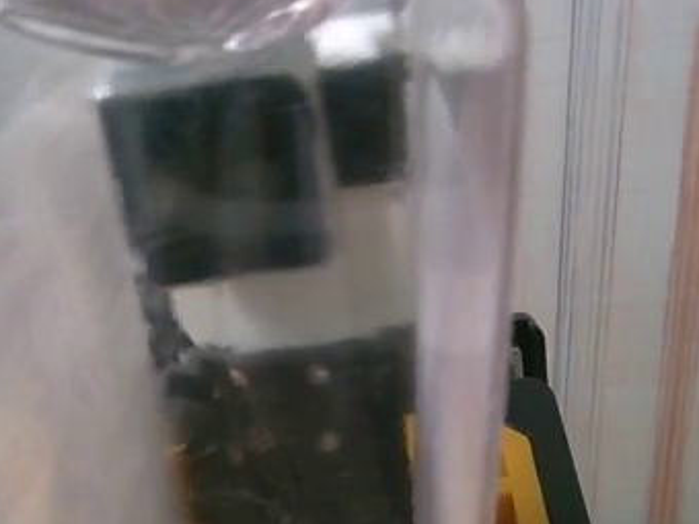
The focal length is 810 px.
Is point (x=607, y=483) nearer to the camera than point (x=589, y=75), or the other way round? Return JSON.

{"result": "point (x=589, y=75)"}

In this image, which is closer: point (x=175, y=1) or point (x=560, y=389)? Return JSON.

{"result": "point (x=175, y=1)"}

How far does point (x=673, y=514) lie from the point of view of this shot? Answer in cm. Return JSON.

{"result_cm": 83.4}

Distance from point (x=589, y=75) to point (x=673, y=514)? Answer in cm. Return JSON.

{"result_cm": 45.9}

